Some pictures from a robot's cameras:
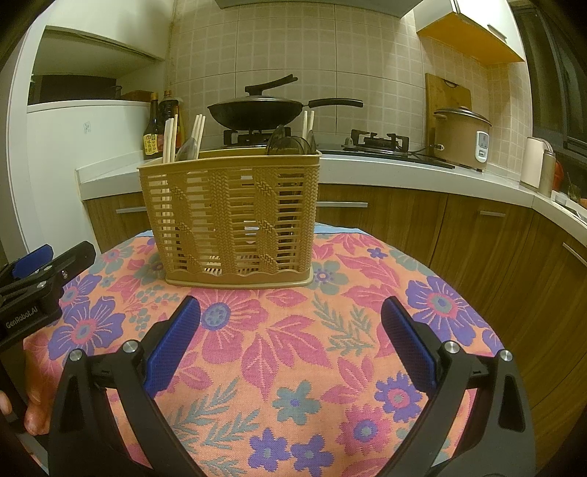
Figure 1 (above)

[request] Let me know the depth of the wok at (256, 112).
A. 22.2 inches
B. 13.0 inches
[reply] A.
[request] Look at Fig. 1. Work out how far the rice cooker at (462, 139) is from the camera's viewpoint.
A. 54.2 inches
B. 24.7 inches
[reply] B.
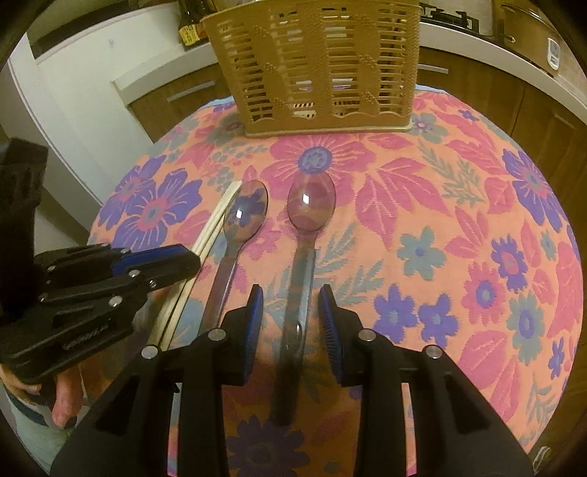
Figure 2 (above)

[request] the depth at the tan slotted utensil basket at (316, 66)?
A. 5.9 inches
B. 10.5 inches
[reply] A.
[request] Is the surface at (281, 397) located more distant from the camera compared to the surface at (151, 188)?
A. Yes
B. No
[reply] B.
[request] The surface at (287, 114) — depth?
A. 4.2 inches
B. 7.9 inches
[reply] B.
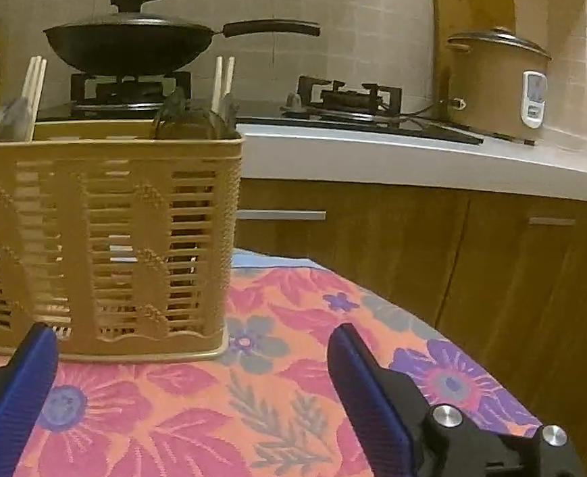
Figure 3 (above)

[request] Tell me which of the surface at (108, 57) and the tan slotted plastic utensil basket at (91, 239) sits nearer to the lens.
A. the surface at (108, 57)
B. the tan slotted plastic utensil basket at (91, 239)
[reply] B.
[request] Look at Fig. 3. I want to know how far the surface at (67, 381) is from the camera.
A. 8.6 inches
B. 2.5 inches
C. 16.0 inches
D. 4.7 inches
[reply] A.
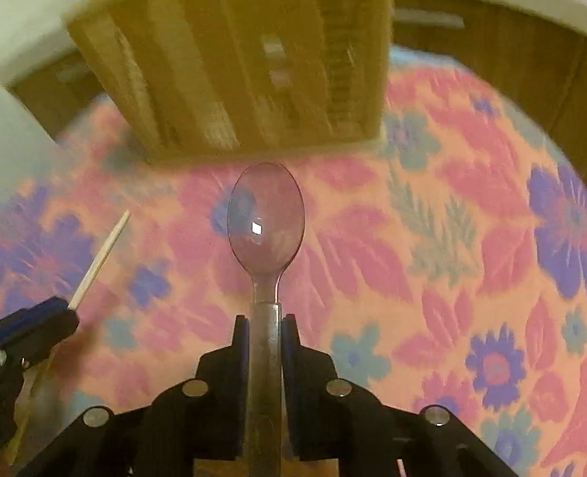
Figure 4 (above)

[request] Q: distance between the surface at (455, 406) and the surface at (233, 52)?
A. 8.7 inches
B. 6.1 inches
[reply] A.
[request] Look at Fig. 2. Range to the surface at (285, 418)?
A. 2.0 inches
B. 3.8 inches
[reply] B.
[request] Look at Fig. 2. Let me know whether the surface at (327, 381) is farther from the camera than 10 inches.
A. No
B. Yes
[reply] A.
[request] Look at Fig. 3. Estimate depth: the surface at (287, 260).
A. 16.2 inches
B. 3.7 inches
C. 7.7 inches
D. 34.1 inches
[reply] A.
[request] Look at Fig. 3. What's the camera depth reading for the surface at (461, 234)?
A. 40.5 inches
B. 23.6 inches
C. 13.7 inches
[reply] B.
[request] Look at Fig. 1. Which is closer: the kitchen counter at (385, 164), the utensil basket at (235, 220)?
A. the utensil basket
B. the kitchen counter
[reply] A.
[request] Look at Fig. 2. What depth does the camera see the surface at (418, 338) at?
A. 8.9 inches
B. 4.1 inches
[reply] B.
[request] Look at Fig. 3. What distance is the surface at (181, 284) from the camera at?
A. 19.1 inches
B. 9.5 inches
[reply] B.
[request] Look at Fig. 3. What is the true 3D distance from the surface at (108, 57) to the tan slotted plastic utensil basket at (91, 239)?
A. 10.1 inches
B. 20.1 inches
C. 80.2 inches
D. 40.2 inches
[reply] B.
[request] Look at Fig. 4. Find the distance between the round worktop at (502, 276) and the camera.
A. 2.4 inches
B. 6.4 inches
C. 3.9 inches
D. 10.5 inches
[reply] B.
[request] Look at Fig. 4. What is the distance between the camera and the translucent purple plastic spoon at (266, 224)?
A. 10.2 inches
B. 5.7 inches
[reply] B.
